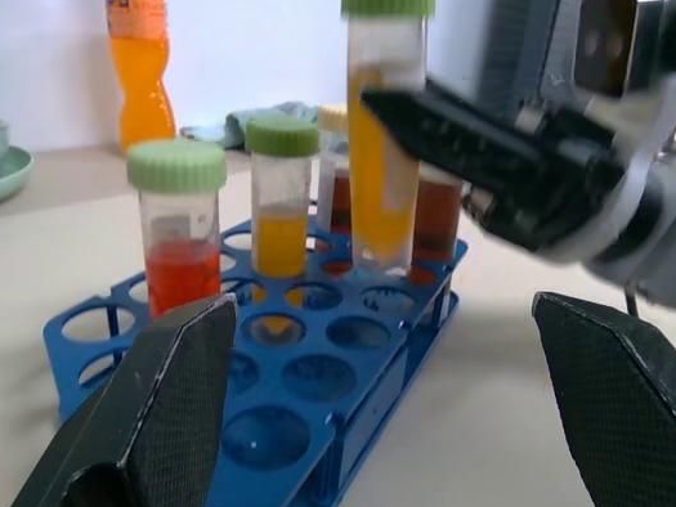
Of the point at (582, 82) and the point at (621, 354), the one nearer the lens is the point at (621, 354).
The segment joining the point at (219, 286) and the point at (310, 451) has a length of 0.081 m.
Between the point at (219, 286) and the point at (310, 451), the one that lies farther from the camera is the point at (219, 286).
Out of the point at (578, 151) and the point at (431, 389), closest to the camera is the point at (578, 151).
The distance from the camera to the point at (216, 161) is 0.177 m.
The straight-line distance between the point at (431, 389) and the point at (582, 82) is 0.153 m.
